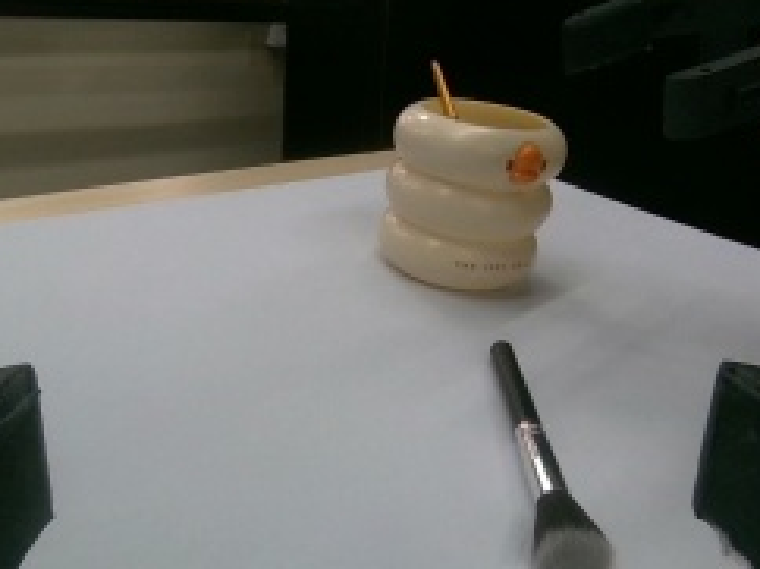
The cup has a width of 9.5 cm.
